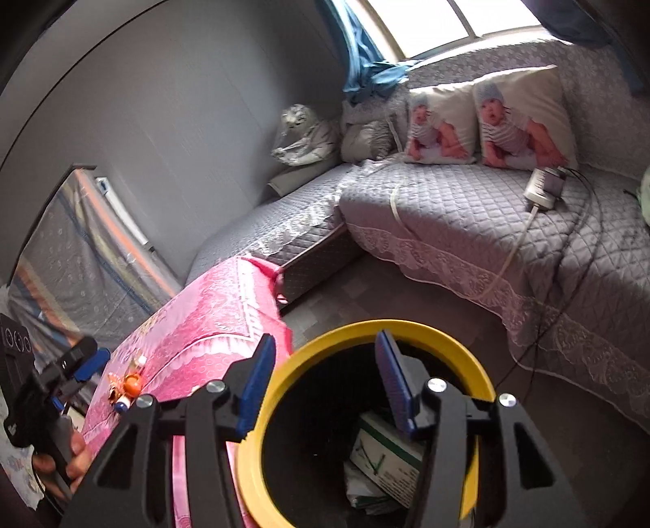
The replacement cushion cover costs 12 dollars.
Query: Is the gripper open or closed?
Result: Open
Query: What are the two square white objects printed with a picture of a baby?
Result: Cushions
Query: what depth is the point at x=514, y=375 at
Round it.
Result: 50 centimeters
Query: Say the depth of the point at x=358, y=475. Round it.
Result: 27 centimeters
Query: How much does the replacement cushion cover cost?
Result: The replacement cushion cover costs 12 dollars.
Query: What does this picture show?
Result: A gripper is held over a yellow-rimmed bin in a living room with a grey quilted corner sofa, printed cushions and a pink-covered surface.
